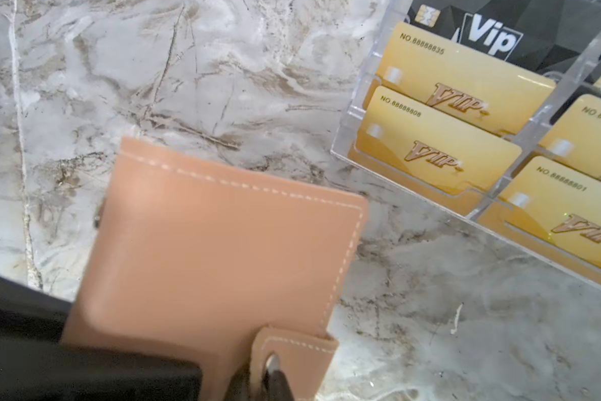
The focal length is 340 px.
Check the distance from my fingertips to the gold card at column 463, row 82. Measure in cm. Leave out the unit.
Answer: 18.6
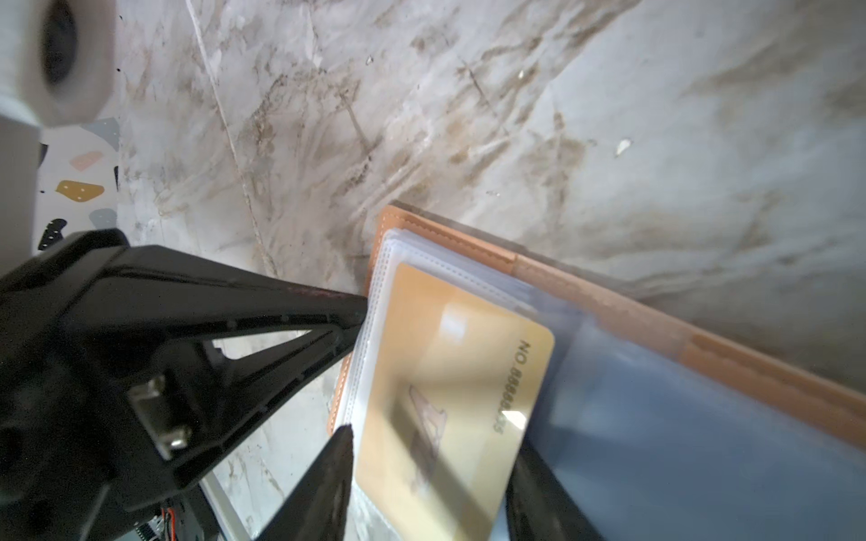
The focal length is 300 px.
Check the distance from my fingertips to the gold card at column 464, row 355. Measure in cm. Leave out the unit.
Answer: 2.9
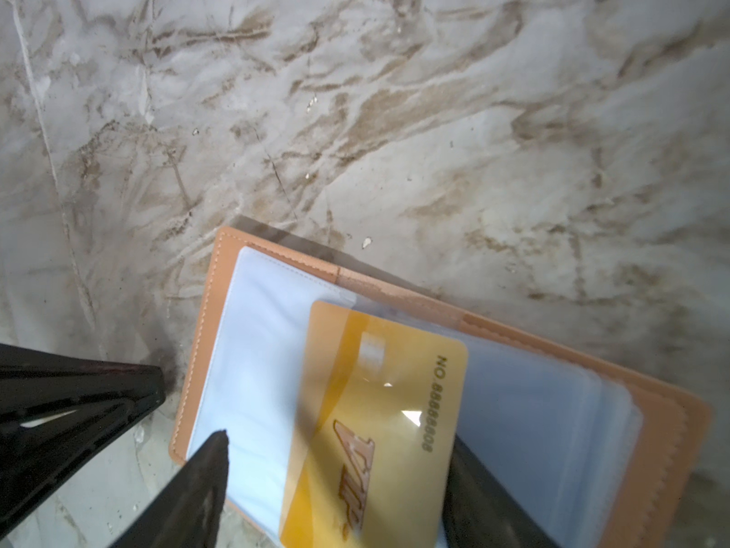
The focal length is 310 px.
Check the distance from my fingertips to the wallet at column 674, row 412. Measure in cm. Leave out the unit.
Answer: 9.0
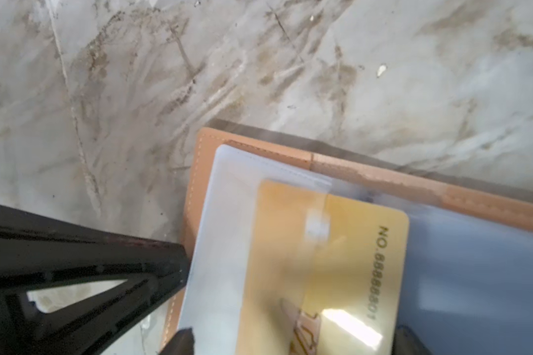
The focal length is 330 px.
Check the distance from my fingertips to the gold credit card at column 328, row 244. Measure in cm. Leave out the unit.
Answer: 2.8
